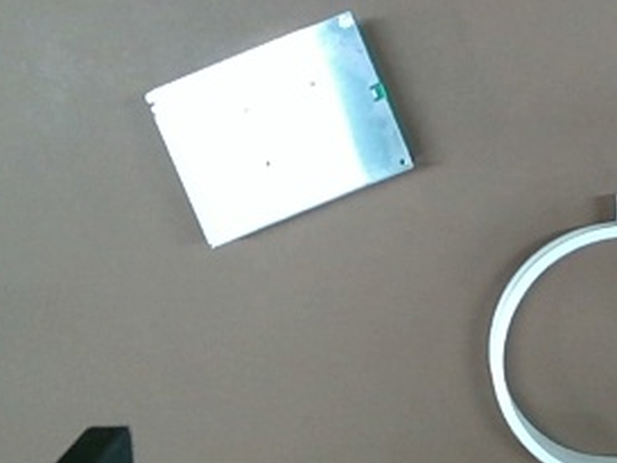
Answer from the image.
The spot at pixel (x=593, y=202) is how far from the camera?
53.4 cm.
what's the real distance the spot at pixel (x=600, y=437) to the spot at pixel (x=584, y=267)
11.2 cm.
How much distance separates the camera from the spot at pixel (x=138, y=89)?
56.6 cm.
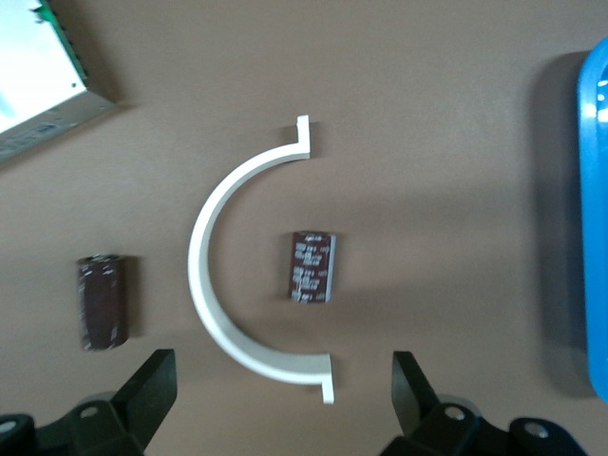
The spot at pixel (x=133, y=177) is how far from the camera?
26.4 cm.
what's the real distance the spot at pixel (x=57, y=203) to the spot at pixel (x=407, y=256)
25.9 cm.
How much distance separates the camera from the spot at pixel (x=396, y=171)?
26.9 cm.
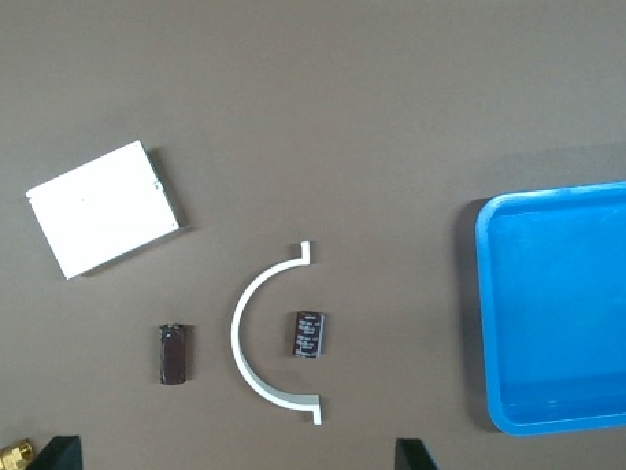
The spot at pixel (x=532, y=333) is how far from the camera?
60.9 cm.
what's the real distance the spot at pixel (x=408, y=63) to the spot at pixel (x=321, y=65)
9.5 cm.
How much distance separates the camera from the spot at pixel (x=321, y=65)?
58.9 cm.
